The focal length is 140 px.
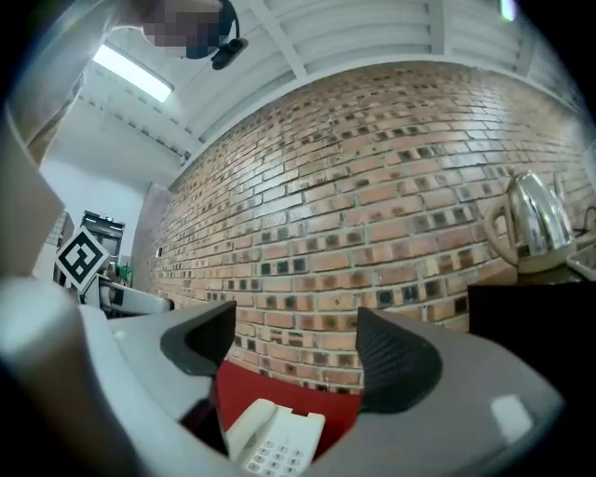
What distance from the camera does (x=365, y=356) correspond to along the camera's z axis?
63mm
